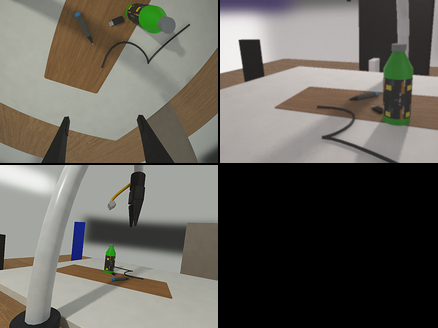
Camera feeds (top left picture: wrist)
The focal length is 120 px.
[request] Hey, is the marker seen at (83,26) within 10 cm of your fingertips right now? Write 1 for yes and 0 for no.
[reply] 0
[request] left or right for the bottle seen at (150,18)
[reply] right
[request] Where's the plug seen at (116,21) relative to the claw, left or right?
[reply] right
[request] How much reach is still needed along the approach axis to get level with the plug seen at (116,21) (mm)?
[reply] 269 mm
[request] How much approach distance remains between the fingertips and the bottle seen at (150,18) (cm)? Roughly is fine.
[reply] 14 cm
